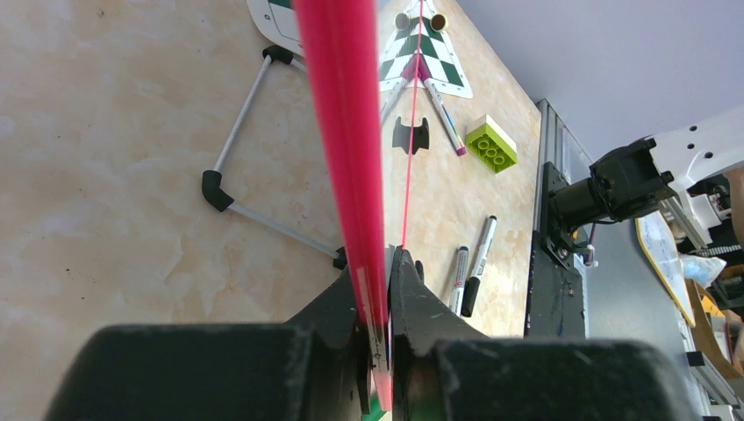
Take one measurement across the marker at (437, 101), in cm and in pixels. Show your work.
Physical size ≈ 12.3 cm
Edges: (419, 64), (463, 154)
Apparent size = sqrt((463 - 419)^2 + (154 - 64)^2) = 100 px
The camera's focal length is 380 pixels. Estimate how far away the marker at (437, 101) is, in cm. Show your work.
Distance from the camera = focal length * physical size / apparent size = 380 * 12.3 / 100 = 46.7 cm
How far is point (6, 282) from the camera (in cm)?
15.7
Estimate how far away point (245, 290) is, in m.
0.221
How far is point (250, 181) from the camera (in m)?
0.251
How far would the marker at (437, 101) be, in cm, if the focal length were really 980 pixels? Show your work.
Distance from the camera = focal length * physical size / apparent size = 980 * 12.3 / 100 = 120.5 cm
